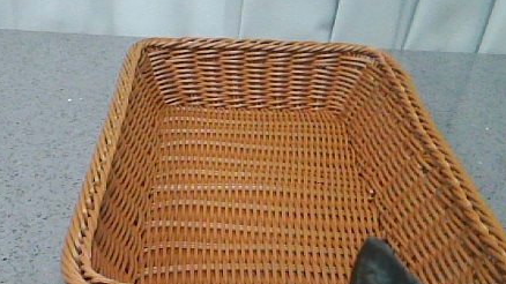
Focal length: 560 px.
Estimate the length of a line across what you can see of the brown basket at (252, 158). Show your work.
Physical size: about 24.1 cm
Edges: (83, 187), (483, 201)
Size in the image = sqrt((483 - 83)^2 + (201 - 187)^2) = 400 px
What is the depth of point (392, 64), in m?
0.500
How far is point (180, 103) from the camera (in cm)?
54.6
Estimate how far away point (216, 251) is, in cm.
38.0
